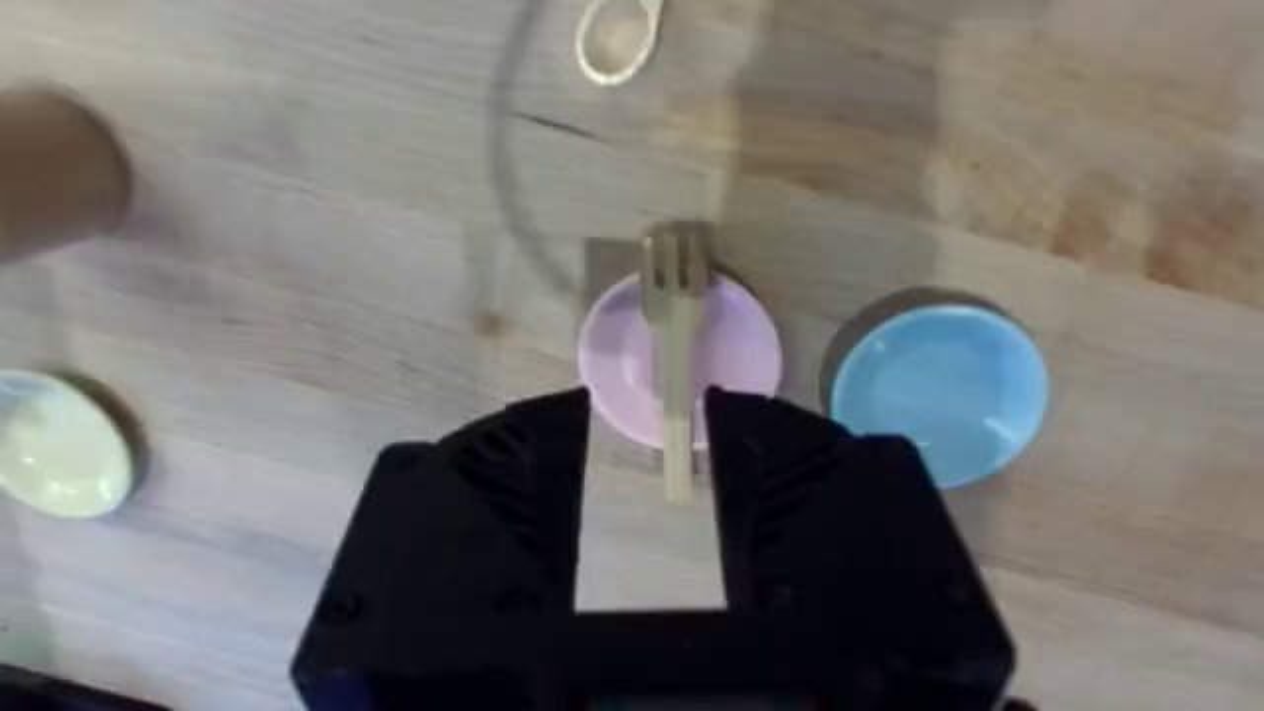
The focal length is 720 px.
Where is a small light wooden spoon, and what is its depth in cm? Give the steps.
Pixel: (621, 40)
Edges: (575, 43), (656, 43)
Size in pixels = 656 - 575 = 81 px
True size ≈ 2.8 cm
Distance = focal length * true size / size in pixels = 720 * 2.8 / 81 = 24.9 cm
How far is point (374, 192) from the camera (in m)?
0.277
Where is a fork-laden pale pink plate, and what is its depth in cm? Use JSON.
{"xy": [631, 356], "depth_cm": 28.7}
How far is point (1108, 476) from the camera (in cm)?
29.2
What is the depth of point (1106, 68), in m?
0.231
